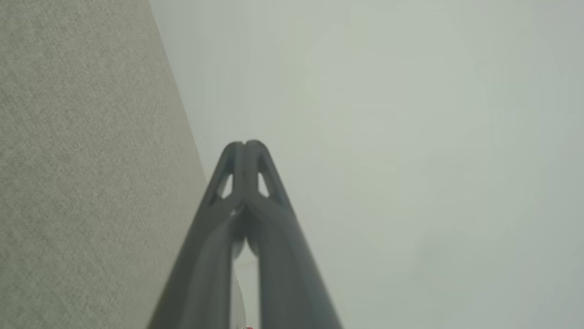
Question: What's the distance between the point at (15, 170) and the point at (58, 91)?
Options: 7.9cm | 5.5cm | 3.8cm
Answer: 5.5cm

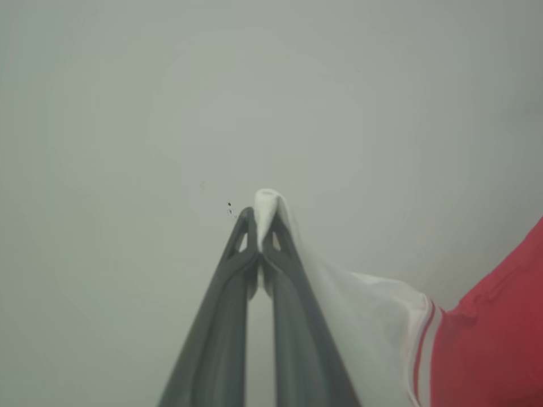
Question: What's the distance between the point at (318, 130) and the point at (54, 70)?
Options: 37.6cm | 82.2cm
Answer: 37.6cm

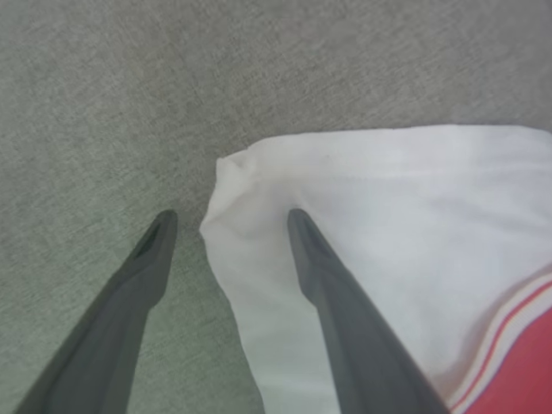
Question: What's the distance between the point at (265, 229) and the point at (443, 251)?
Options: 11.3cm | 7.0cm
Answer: 7.0cm

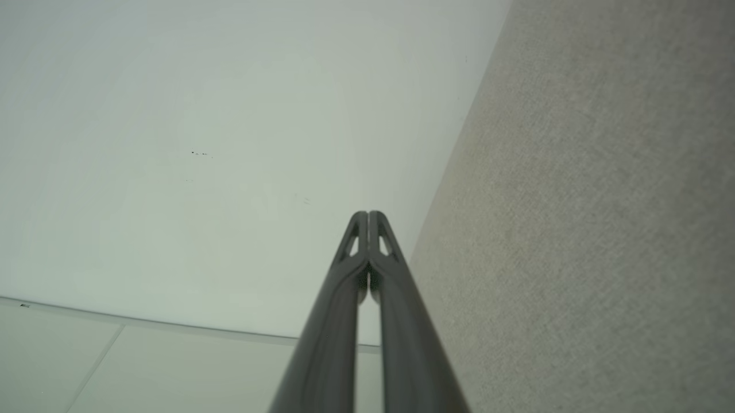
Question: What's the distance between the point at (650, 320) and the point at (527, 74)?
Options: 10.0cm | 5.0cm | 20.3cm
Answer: 20.3cm

